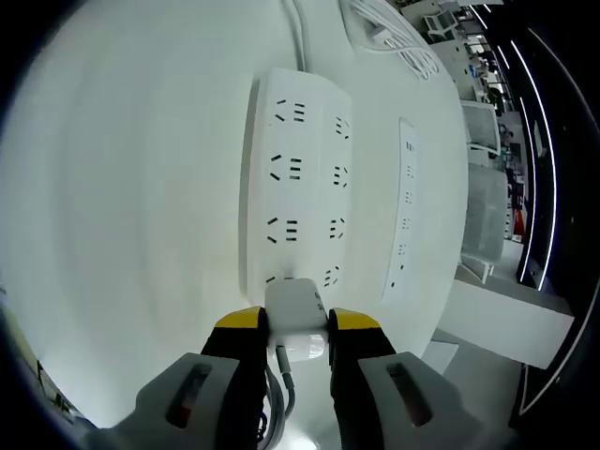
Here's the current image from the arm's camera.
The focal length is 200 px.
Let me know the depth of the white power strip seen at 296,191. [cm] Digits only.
14.5
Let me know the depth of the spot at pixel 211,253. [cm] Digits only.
14.7
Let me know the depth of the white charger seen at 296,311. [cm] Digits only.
10.1
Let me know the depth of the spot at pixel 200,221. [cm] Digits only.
13.9
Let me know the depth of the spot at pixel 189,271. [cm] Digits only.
13.9
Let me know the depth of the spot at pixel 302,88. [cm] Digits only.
13.3
